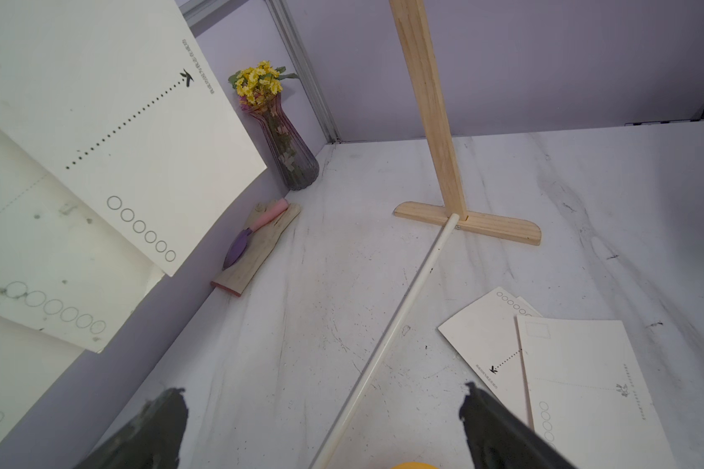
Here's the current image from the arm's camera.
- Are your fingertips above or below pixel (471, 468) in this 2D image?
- above
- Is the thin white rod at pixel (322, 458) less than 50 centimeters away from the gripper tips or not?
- yes
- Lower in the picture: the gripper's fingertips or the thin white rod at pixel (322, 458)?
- the thin white rod at pixel (322, 458)
